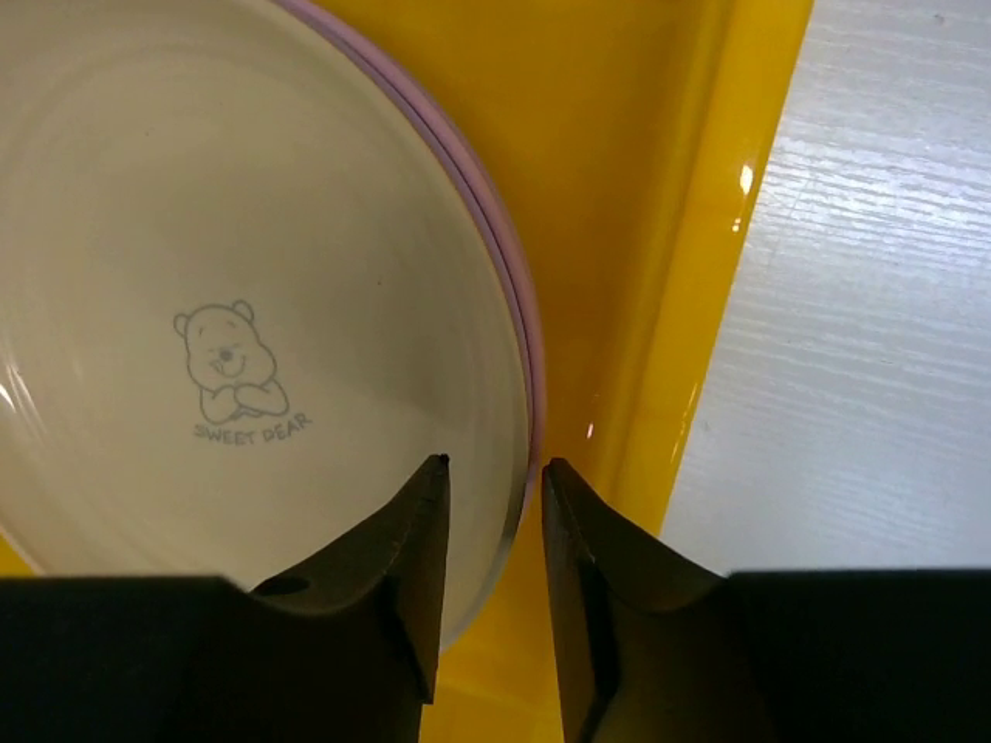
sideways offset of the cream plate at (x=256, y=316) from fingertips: 6.9 cm to the left
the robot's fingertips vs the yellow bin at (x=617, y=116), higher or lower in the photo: lower
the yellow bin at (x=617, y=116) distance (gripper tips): 9.7 cm
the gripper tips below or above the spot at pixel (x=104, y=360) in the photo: below
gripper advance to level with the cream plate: 4.9 cm
